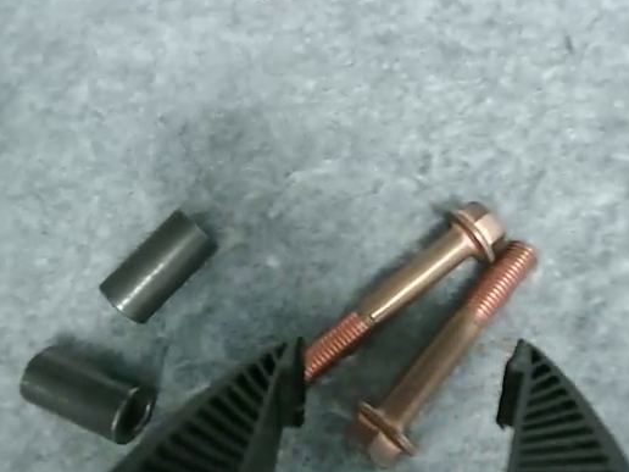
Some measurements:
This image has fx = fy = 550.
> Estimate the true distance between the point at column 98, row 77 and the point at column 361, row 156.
111 millimeters
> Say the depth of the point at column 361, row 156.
184 millimeters
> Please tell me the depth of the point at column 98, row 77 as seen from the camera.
219 millimeters
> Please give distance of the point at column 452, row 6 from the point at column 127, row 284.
150 millimeters
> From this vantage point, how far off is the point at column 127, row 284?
164 millimeters
